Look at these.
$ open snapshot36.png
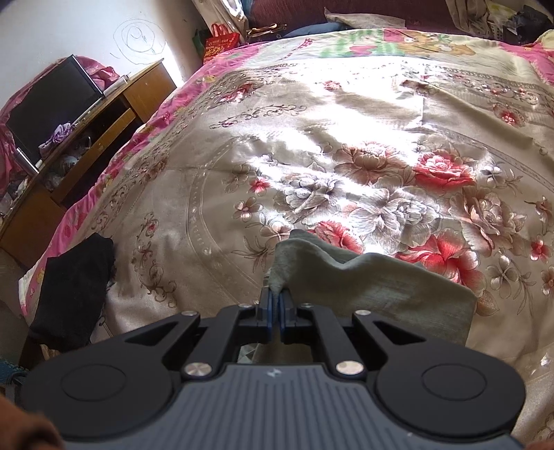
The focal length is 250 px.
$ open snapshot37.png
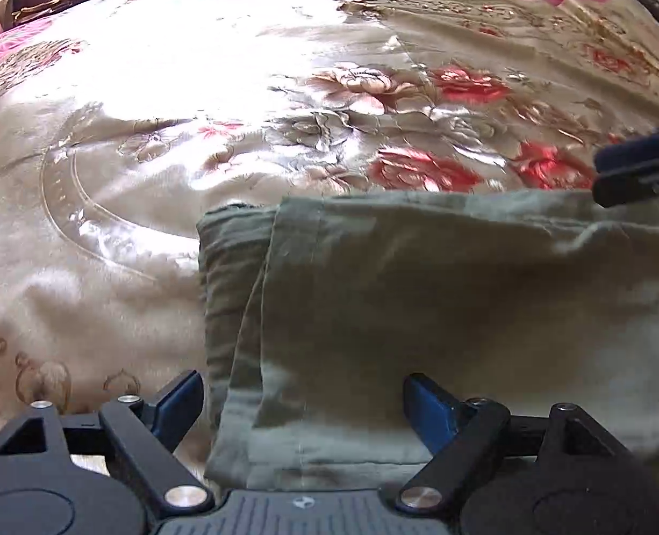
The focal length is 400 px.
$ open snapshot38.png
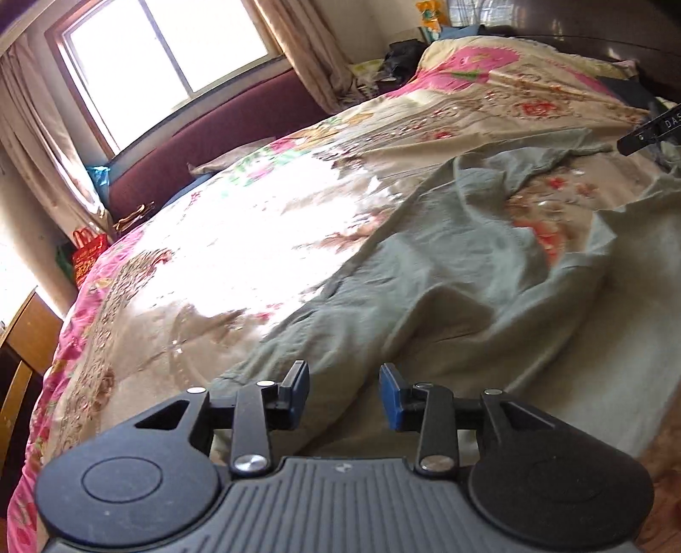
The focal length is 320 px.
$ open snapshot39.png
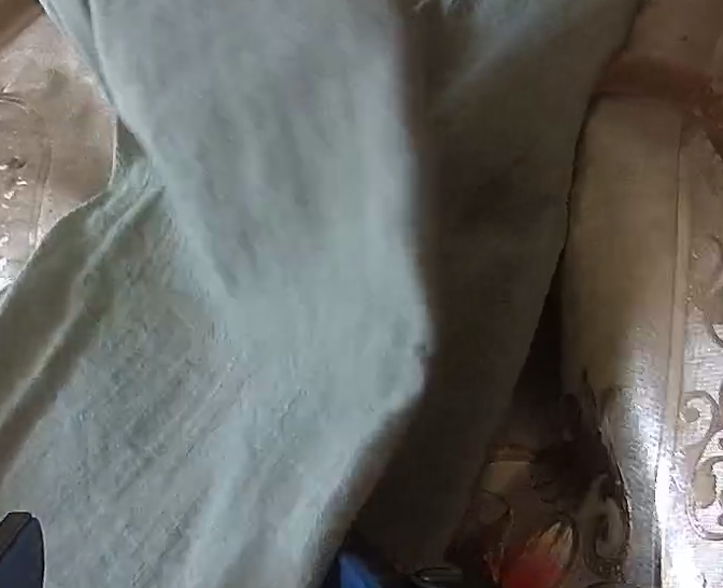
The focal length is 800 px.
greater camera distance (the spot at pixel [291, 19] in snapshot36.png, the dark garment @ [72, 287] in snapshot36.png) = spot at pixel [291, 19] in snapshot36.png
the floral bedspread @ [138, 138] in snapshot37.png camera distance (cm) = 27.1
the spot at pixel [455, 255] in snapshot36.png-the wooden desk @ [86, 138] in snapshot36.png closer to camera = spot at pixel [455, 255] in snapshot36.png
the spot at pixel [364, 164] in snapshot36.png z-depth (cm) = 35.6
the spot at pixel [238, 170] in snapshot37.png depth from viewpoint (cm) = 24.4
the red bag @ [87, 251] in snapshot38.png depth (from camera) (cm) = 165.7
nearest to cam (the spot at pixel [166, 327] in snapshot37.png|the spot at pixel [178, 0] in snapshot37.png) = spot at pixel [166, 327] in snapshot37.png
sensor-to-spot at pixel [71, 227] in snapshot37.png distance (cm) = 21.7
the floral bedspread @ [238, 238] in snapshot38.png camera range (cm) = 54.4
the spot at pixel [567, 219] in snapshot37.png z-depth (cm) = 18.8
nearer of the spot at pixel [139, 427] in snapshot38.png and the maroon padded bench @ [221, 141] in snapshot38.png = spot at pixel [139, 427] in snapshot38.png
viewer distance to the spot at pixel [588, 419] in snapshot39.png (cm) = 16.1
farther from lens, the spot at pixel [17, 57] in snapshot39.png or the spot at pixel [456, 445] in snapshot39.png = spot at pixel [17, 57] in snapshot39.png
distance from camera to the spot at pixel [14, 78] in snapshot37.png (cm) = 42.0
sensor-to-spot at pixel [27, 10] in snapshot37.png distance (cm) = 110.4
